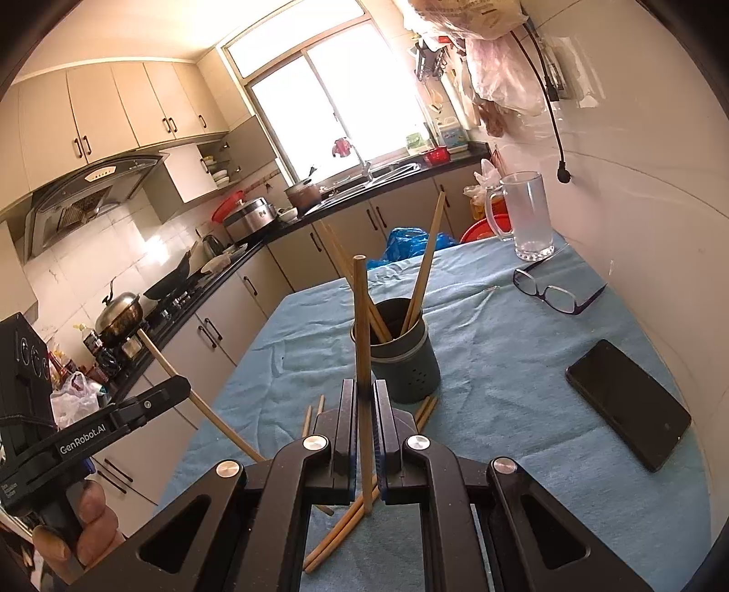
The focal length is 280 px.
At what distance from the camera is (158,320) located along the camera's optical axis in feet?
3.71

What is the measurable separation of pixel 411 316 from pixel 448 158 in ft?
4.60

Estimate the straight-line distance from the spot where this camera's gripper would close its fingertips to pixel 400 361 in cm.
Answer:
15.4

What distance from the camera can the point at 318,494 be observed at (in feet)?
0.21

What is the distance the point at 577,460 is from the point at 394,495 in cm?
22.6

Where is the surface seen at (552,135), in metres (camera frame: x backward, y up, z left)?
(-0.464, 0.447, -0.483)

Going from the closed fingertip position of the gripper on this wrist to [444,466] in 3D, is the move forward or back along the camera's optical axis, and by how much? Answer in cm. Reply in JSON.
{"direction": "back", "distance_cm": 6.4}

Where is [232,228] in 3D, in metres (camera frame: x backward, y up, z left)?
(-1.627, 0.562, 0.826)

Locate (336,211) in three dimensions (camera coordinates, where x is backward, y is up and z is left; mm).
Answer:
(-1499, 578, 133)

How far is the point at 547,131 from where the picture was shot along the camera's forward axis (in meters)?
0.48

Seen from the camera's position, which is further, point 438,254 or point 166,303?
point 166,303

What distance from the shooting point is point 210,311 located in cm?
118.4

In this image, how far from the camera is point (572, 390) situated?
224 millimetres

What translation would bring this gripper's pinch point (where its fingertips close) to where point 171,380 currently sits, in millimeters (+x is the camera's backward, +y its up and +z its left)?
(-34, -11, 136)

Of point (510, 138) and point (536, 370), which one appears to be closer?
point (536, 370)

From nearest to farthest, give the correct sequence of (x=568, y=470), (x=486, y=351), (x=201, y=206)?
1. (x=568, y=470)
2. (x=486, y=351)
3. (x=201, y=206)

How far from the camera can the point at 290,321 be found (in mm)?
630

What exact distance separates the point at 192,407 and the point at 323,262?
1.12 metres

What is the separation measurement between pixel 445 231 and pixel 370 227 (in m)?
0.42

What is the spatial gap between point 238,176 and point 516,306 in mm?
2277

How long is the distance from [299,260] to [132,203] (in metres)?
1.23

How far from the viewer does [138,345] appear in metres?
0.88

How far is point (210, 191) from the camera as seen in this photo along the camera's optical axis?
5.252 ft

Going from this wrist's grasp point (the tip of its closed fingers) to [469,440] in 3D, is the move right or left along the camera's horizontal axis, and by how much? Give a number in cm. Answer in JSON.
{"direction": "right", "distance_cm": 10.9}

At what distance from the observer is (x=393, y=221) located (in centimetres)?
147.1

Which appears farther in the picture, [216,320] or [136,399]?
[216,320]

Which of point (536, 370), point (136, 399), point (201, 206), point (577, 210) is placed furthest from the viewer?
point (201, 206)
